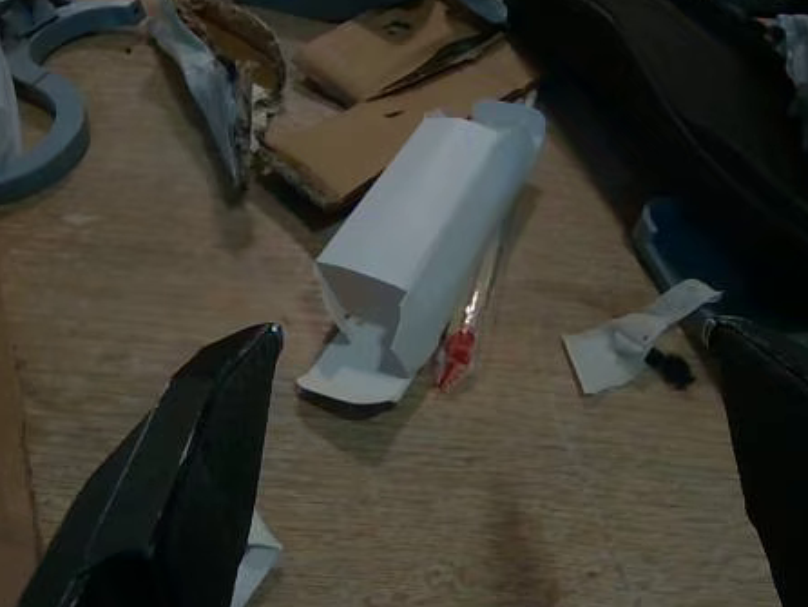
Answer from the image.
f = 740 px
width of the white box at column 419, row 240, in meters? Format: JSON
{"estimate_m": 0.039}
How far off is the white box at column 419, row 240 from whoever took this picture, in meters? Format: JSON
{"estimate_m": 0.210}
